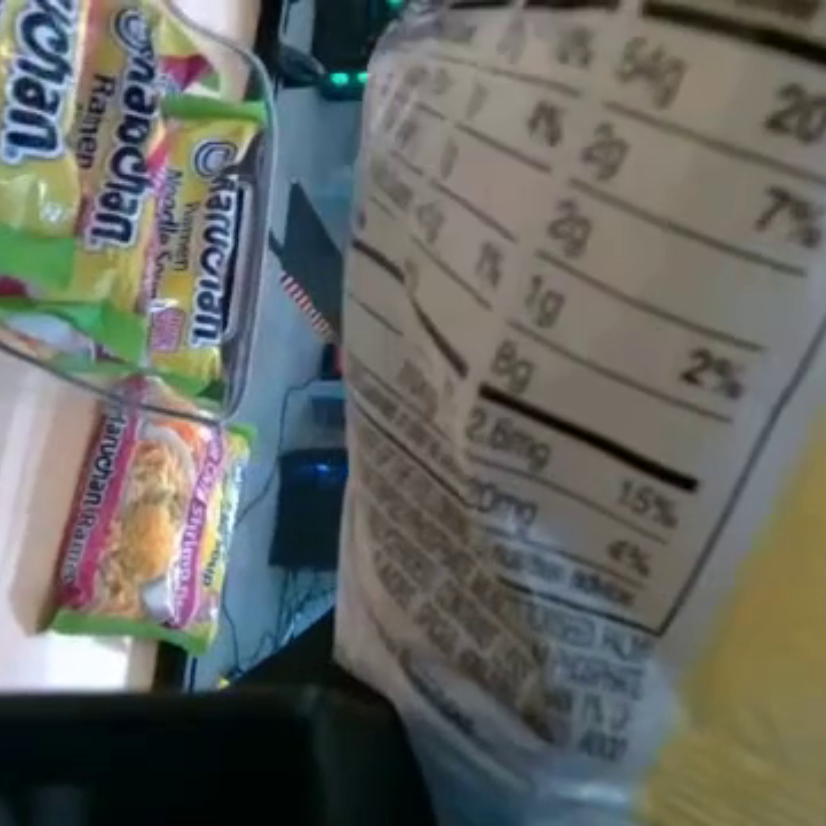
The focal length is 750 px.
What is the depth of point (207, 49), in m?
0.27
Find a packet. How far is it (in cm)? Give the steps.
Location: (147, 531)
Edges: (131, 635), (171, 418)
Size in pixels = √((171 - 131)² + (635 - 418)²) = 221 px
Physical size ≈ 11.5 cm
Depth = focal length × physical size / size in pixels = 750 × 11.5 / 221 = 39.0 cm
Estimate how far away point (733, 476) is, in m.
0.05
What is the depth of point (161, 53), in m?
0.25
